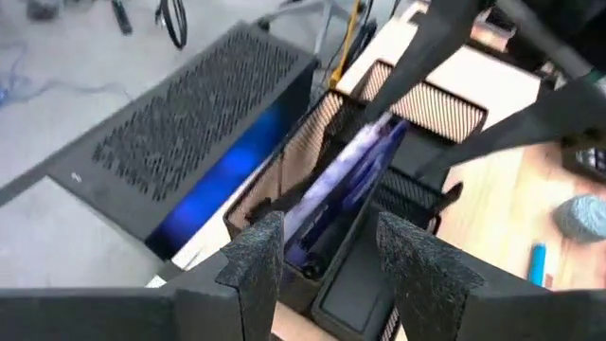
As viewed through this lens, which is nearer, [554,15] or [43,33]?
[554,15]

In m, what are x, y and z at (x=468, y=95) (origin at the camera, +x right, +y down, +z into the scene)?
(0.180, -0.087, 0.338)

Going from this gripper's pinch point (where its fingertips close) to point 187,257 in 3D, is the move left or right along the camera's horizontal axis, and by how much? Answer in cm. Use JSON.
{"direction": "left", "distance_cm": 14.5}

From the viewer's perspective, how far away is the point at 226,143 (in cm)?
62.7

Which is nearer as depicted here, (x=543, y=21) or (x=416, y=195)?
(x=543, y=21)

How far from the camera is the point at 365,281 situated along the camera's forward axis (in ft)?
0.706

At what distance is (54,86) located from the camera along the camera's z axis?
1.346m

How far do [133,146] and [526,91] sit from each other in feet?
2.130

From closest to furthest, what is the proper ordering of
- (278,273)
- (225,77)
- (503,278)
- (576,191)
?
(503,278) → (278,273) → (576,191) → (225,77)

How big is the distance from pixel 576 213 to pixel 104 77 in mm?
1707

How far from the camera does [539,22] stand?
137mm

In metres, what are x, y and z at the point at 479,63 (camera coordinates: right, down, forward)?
(0.211, -0.133, 0.368)

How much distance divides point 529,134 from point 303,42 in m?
1.732

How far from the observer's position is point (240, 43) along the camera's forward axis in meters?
0.786

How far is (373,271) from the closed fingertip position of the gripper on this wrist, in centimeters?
12.8

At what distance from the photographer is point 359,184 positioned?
17.1 cm

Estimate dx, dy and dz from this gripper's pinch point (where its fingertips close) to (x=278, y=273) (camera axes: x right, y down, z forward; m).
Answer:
(-0.018, 0.011, -0.018)

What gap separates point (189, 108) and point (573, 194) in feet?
2.344

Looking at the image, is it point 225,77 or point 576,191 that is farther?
point 225,77

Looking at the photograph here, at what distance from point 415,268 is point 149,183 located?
22.93 inches

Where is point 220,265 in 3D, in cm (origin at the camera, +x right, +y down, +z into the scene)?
(-1.8, 2.0, 6.6)

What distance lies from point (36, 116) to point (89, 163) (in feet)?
3.331

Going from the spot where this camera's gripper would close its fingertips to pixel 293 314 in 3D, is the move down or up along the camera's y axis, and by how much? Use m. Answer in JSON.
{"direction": "down", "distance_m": 0.076}

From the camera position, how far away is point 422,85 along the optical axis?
269 mm

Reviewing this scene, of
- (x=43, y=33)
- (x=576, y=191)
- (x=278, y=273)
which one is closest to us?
(x=278, y=273)

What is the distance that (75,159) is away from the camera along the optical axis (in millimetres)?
573

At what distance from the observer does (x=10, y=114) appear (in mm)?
1250
